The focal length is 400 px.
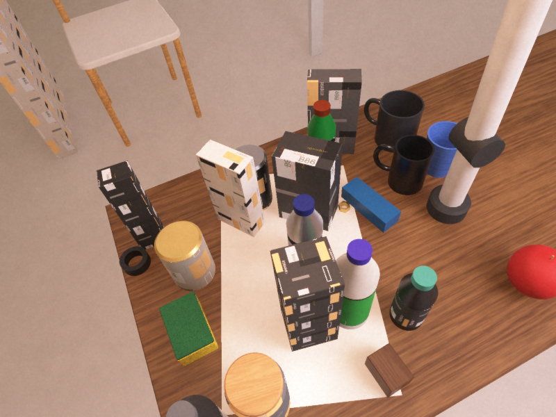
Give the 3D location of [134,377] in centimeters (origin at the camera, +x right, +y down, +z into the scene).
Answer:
(-46.9, 55.3, 129.9)

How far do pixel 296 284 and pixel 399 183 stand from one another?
37.4 cm

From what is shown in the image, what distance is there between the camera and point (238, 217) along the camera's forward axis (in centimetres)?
69.9

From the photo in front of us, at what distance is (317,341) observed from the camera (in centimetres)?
59.1

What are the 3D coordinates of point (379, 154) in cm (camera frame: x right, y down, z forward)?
(21.1, -11.2, 82.5)

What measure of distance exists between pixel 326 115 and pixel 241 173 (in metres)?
0.201

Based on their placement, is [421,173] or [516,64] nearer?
[516,64]

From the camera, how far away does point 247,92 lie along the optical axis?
2133 millimetres

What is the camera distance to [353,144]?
80.8 centimetres

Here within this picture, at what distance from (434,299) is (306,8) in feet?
8.259

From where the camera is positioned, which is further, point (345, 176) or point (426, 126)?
point (426, 126)

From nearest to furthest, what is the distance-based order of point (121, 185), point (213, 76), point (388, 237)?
1. point (121, 185)
2. point (388, 237)
3. point (213, 76)

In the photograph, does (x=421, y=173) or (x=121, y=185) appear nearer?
(x=121, y=185)

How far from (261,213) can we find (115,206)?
0.801 feet

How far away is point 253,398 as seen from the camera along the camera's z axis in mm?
454

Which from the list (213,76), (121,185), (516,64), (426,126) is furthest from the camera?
(213,76)

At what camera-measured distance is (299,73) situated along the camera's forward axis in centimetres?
219.9

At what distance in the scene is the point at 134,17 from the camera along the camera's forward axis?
1.776 metres

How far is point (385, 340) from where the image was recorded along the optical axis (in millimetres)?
600

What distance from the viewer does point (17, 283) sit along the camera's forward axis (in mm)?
1543

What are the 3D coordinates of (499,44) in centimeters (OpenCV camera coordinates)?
(25.4, -18.8, 45.6)

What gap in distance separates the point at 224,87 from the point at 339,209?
1.631 metres

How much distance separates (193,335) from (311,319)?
190 mm
